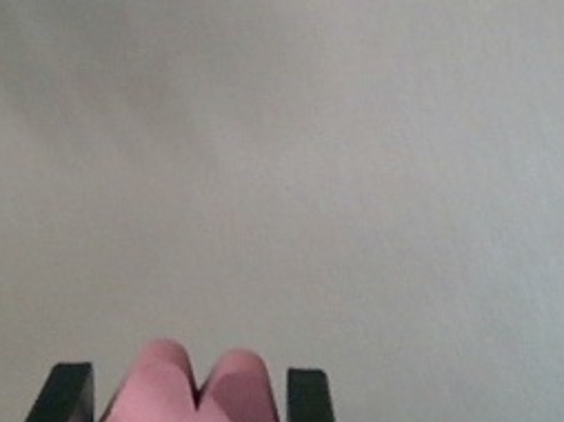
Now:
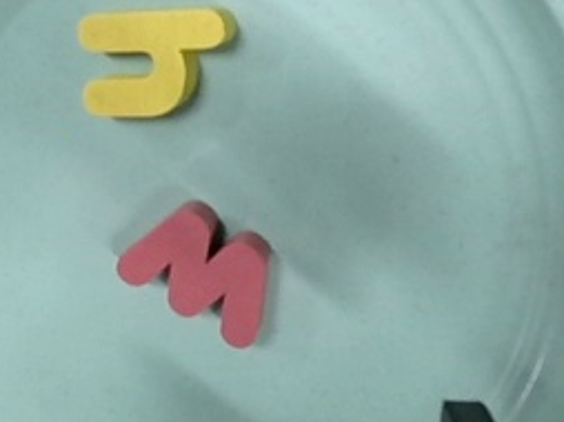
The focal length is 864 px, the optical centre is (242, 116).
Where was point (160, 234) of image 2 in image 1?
out of view
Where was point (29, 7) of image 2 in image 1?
out of view
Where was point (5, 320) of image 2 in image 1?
out of view
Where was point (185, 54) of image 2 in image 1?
out of view
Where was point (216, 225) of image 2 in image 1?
out of view
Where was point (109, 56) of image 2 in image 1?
out of view
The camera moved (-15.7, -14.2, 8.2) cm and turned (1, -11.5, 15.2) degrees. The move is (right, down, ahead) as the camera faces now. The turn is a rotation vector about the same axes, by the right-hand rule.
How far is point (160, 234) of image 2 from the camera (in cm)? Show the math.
In image 1: out of view, so can't triangulate
Depth: about 19.6 cm
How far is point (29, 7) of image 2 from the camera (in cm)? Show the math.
In image 1: out of view, so can't triangulate
Depth: about 20.2 cm
